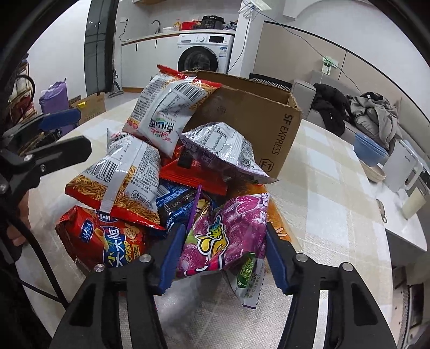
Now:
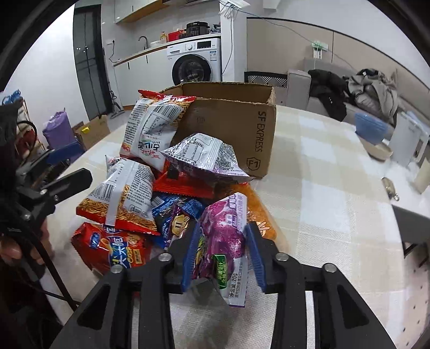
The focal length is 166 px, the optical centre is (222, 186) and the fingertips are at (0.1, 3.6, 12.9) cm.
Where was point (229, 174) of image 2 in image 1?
[251, 172]
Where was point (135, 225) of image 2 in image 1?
[135, 215]
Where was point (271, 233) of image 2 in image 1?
[289, 238]
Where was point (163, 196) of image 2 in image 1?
[168, 186]
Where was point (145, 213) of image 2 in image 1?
[150, 202]
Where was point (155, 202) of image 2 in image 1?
[159, 190]
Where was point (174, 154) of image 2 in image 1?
[194, 140]
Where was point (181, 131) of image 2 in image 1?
[197, 118]
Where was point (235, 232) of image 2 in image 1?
[264, 232]
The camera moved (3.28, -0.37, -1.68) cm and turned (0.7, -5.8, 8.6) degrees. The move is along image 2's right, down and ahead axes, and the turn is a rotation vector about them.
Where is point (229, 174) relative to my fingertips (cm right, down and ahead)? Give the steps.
Match in image 1: (251, 172)
Lens distortion: small
Without the rotation = (251, 172) rotated by (-0.7, 5.8, -8.6) degrees = (266, 168)
Shift in x = 266 − 229 = 37 px
Pixels from centre = 266 − 222 = 44 px
Depth = (focal length × move right − pixels from centre × move ahead) ÷ shift = (166 × 3.28 − 44 × (-1.68)) ÷ 37 = (544.48 − (-73.92)) ÷ 37 = 618.4 ÷ 37 = 16.7 cm
Right of the camera = (x − centre x) × depth ÷ focal length = (229 − 222) × 16.7 ÷ 166 = 0.7 cm
Down from the camera = (y − centre y) × depth ÷ focal length = (174 − 186) × 16.7 ÷ 166 = -1.2 cm
From the fingertips = (right, down, depth) − fingertips = (0.7, -1.2, 16.7) − (0.1, 3.6, 12.9) = (0.6, -4.8, 3.8) cm
Between the fingers? no
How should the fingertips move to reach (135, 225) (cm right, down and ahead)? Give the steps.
Match in image 1: (135, 215)
Lens distortion: too large to triangulate
Estimated depth ≈ 14.1 cm
Right of the camera ≈ -8.5 cm
Down from the camera ≈ 3.8 cm
From the fingertips = (right, down, depth) − fingertips = (-8.5, 3.8, 14.1) − (0.1, 3.6, 12.9) = (-8.6, 0.2, 1.2) cm
Between the fingers? no
